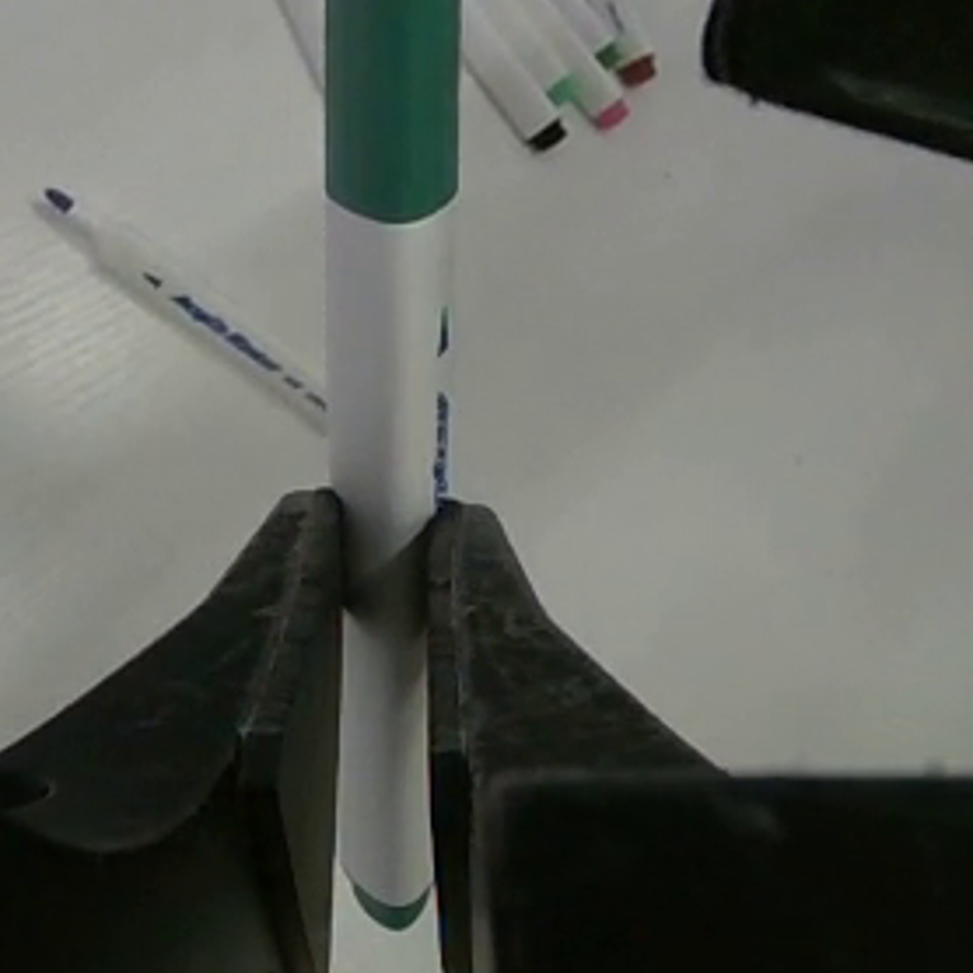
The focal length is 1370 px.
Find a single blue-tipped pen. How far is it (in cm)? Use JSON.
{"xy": [190, 313], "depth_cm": 35.1}
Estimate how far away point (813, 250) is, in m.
0.503
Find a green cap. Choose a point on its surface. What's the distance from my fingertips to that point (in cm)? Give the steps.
Where the fingertips would meet: at (389, 523), depth ≈ 14.9 cm
Green cap: at (393, 40), depth ≈ 11.8 cm
Forward = object depth - fingertip depth = 11.8 - 14.9 = -3.1 cm
Right of the fingertips ≈ 0.2 cm
Down from the fingertips ≈ -4.5 cm
Straight-line distance = sqrt(forward^2 + right^2 + down^2) = sqrt((-3.1)^2 + 0.2^2 + (-4.5)^2) = 5.5 cm
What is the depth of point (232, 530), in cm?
34.4
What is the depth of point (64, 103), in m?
0.351
